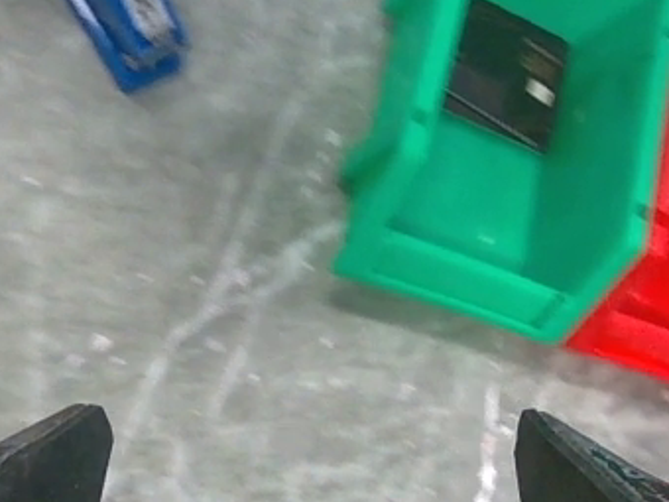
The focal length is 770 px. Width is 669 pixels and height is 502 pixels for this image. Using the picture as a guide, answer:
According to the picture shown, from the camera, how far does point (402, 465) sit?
361mm

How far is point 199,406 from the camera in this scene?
33.1cm

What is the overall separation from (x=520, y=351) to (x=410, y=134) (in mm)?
150

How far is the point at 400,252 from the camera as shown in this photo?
1.085 feet

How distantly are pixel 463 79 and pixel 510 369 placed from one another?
0.487 feet

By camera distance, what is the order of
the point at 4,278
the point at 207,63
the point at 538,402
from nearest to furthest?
the point at 4,278 → the point at 207,63 → the point at 538,402

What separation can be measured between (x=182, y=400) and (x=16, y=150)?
0.124m

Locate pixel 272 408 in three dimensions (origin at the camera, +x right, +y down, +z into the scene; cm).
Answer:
(-2.8, 7.1, 34.3)

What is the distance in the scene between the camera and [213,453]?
32.9 cm

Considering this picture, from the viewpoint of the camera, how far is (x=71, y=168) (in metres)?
0.330

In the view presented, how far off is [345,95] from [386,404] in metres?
0.151

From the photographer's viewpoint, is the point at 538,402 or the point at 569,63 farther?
the point at 569,63

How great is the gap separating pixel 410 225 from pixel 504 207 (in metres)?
0.057

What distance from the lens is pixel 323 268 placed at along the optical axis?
36.4 centimetres

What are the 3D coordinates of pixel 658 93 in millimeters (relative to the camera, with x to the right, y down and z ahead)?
(148, -71, 358)

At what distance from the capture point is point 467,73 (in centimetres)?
39.9

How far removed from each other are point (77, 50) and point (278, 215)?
0.111 metres

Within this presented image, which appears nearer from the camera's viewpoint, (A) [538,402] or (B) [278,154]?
(B) [278,154]

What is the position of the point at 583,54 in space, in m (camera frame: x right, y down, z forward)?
(0.132, -0.103, 0.418)

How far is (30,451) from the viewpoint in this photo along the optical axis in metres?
0.115

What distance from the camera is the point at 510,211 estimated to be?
0.408 m

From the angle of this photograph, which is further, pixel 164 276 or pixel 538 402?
pixel 538 402

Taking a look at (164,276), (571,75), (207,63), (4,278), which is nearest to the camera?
(4,278)
